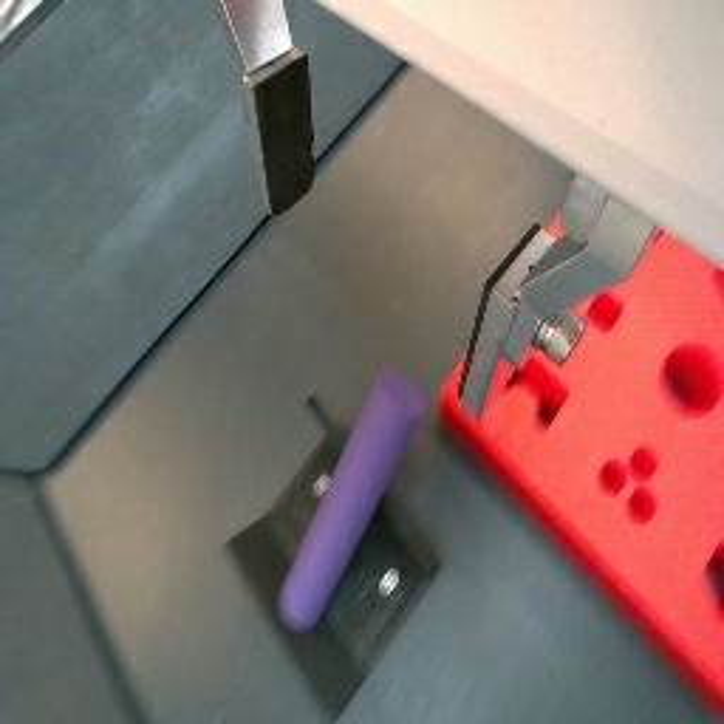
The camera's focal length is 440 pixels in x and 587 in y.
Looking at this photo, what's the depth of the spot at pixel (83, 35) (cm)?
about 36 cm
In the actual world, the spot at pixel (83, 35) is how far from the spot at pixel (589, 165) (cm)?
about 43 cm
distance camera the spot at pixel (295, 436)
Use cm.
about 38 cm
Which one's nearer, the spot at pixel (230, 436) or the spot at pixel (589, 165)?
the spot at pixel (589, 165)
Estimate how far from the lens the spot at pixel (567, 626) is. Use cm.
about 31 cm
Say how far the spot at pixel (295, 436) is from the spot at pixel (567, 626). Use cm.
about 23 cm
